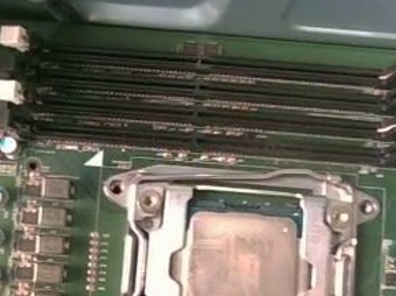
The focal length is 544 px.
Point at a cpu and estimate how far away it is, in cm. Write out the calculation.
Location: (240, 280)
Edge pixels: (183, 272), (297, 277)
Apparent size = √((297 - 183)² + (277 - 272)²) = 114 px
True size ≈ 4.0 cm
Distance = focal length × true size / apparent size = 544 × 4.0 / 114 = 19.1 cm
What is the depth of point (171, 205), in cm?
19.6
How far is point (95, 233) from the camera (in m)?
0.201
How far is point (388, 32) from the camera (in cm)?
20.1
